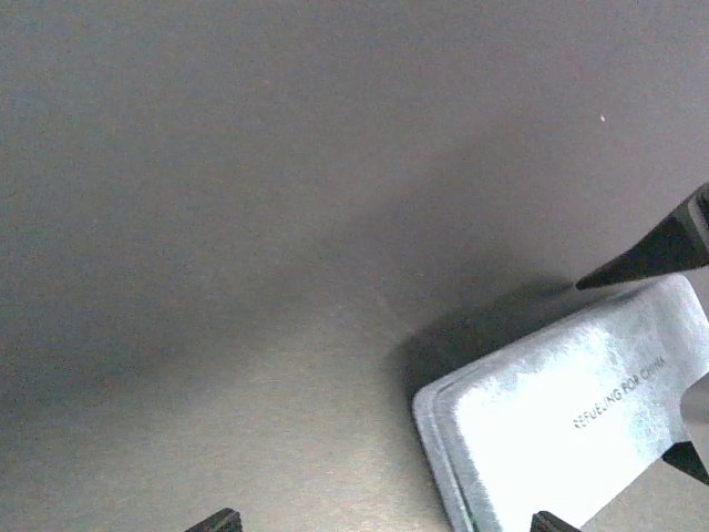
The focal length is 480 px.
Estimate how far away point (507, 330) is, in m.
0.229
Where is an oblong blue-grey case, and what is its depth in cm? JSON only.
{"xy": [550, 420], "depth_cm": 18.4}
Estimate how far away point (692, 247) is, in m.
0.170
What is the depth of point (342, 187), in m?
0.207
